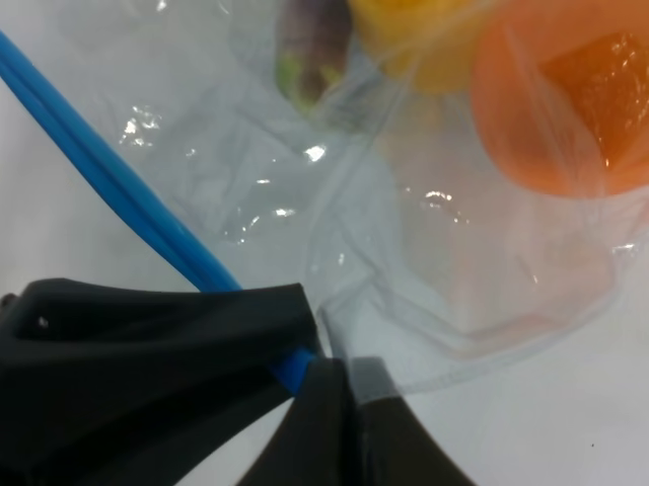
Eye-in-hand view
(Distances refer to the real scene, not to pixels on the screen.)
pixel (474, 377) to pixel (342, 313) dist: 62 mm
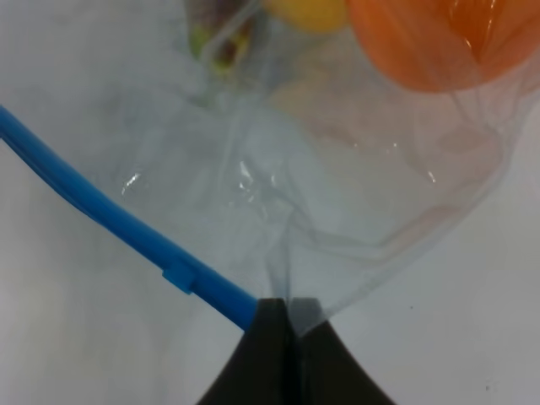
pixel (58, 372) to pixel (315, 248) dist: 242 mm
